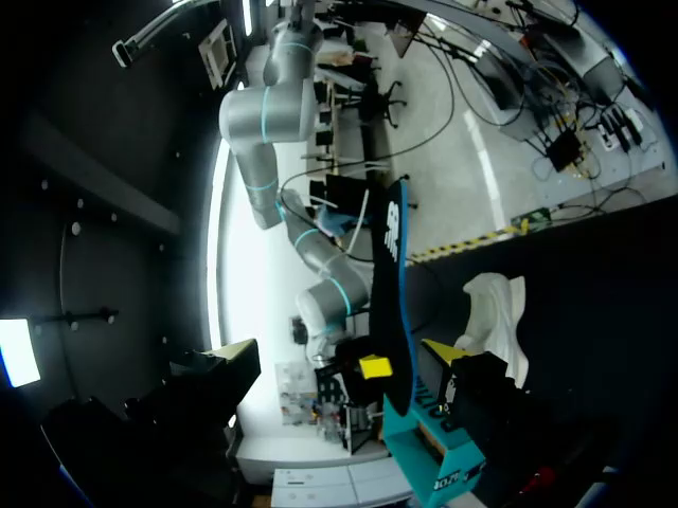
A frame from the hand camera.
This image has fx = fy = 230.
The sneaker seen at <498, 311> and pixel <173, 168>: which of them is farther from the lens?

Pixel <173, 168>

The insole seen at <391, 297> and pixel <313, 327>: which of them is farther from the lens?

Pixel <313, 327>

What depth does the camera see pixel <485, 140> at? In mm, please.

1117 millimeters

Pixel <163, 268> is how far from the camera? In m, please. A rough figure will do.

2.42 meters

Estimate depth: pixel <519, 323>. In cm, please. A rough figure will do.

32 centimeters

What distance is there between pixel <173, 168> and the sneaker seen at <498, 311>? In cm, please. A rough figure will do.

397 centimeters

